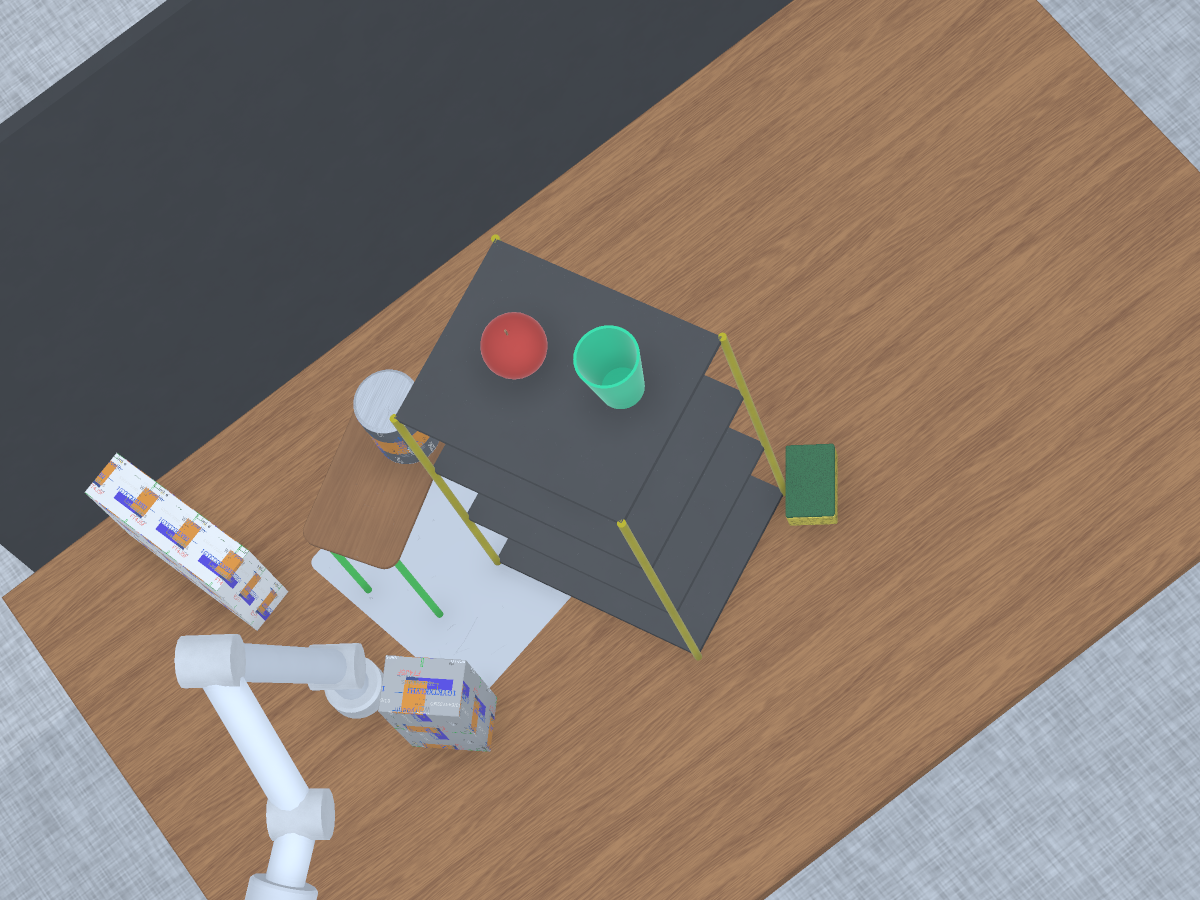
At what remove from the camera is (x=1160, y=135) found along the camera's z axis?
11.891 feet

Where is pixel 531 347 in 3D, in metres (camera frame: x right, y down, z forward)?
(-0.069, -0.104, 3.083)

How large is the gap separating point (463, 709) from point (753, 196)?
74.9cm

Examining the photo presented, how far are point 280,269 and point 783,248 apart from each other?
732 millimetres

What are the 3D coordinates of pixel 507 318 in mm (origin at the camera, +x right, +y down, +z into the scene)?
(-94, -133, 3092)

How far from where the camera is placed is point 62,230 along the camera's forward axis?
11.927ft

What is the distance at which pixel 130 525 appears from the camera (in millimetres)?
3524

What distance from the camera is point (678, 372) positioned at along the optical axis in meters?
3.101

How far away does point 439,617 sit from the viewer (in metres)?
3.588

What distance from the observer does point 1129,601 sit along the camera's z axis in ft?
11.291

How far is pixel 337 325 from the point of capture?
423.0 centimetres

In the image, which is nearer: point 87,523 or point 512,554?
point 512,554

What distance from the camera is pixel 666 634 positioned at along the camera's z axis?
11.554 feet

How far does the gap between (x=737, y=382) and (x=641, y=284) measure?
0.497m

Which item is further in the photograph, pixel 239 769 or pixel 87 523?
pixel 87 523

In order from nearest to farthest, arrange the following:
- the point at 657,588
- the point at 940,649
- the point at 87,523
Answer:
1. the point at 657,588
2. the point at 940,649
3. the point at 87,523

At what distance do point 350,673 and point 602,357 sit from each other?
58.0 centimetres
